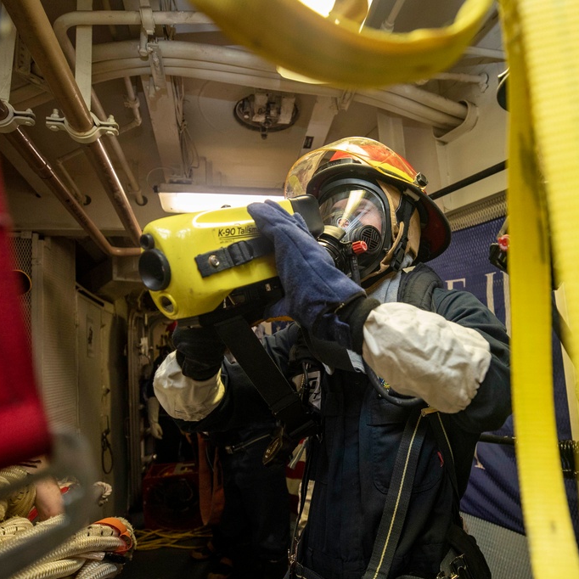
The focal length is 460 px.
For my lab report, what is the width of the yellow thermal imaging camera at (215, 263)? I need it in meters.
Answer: 0.151m
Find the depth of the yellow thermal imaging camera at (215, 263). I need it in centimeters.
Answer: 63.4cm
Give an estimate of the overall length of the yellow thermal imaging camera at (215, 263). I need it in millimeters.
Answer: 261mm
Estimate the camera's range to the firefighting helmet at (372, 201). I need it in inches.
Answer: 34.2in
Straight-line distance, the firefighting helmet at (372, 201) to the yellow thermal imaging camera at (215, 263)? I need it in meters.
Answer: 0.386m
